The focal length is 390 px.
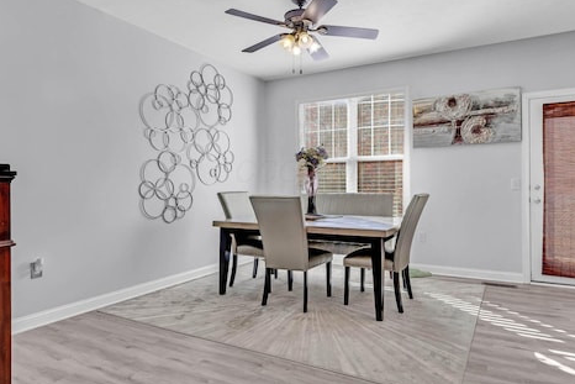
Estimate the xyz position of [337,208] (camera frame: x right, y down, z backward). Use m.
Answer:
(0.56, 0.17, -4.25)

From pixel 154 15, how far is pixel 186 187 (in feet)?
5.78

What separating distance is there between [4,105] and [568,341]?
4200mm

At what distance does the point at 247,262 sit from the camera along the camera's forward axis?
203 inches

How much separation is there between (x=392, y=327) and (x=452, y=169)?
2.20 metres

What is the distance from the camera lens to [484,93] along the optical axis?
13.3ft

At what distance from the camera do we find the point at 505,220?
4.01 meters

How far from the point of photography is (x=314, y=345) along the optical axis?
8.51ft

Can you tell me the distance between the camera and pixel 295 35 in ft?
9.45

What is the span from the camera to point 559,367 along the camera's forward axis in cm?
219

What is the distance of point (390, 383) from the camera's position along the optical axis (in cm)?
209

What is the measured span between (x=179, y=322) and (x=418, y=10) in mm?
3240

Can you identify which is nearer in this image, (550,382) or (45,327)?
(550,382)

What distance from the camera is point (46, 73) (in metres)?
3.09

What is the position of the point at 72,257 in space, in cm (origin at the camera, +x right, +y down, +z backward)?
(-173, 52, -332)

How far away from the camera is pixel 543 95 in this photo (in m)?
3.76

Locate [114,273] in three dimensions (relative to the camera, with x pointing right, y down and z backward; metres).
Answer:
(-1.54, 0.72, -3.65)

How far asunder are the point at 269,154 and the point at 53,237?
305cm

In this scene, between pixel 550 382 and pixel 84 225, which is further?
pixel 84 225

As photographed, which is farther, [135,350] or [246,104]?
[246,104]

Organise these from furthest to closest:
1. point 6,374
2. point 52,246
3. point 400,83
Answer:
point 400,83, point 52,246, point 6,374

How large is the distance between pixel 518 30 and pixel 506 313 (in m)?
2.66

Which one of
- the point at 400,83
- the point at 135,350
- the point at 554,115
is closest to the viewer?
the point at 135,350
